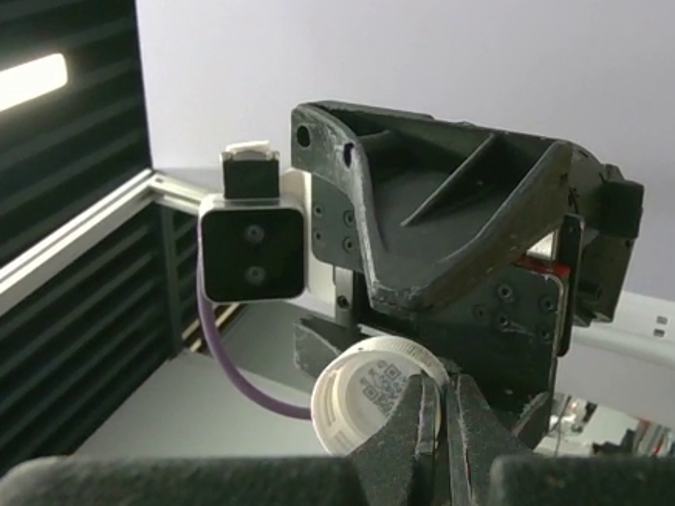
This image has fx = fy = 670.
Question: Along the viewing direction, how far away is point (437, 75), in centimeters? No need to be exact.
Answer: About 79 cm.

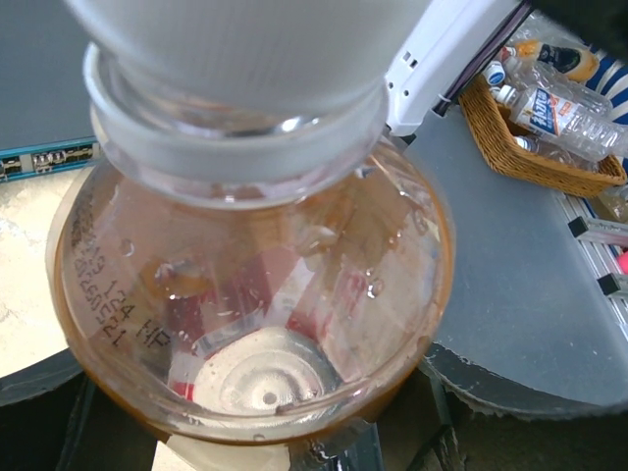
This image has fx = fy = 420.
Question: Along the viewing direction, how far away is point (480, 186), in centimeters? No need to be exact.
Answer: About 73 cm.

